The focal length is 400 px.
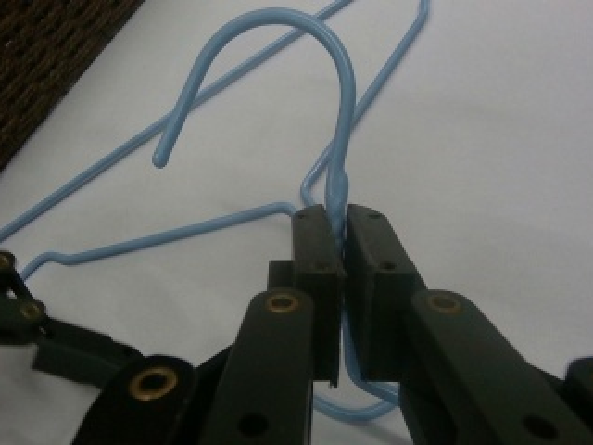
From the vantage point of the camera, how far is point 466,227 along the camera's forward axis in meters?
0.17

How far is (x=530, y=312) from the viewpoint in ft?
0.49

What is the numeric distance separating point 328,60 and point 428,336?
0.674 ft

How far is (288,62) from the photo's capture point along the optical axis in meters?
0.24

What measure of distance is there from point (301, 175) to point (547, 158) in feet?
0.37

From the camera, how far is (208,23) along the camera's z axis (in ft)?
0.93

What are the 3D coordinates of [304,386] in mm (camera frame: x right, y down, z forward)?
(1, 21, 51)

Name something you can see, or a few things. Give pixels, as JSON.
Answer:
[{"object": "hook", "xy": [277, 17]}]

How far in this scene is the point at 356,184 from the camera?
0.19 m

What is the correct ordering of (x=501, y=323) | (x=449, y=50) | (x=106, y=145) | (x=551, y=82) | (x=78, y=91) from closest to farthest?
(x=501, y=323)
(x=551, y=82)
(x=449, y=50)
(x=106, y=145)
(x=78, y=91)

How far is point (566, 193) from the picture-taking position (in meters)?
0.17

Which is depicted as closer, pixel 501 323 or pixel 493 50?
pixel 501 323

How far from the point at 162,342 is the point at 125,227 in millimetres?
72

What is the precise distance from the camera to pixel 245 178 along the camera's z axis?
0.21m

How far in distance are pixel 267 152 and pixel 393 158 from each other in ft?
0.22

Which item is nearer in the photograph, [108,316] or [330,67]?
[108,316]

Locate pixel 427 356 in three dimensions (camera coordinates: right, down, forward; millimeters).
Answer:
(20, 21, 62)

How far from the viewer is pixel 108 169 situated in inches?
9.72
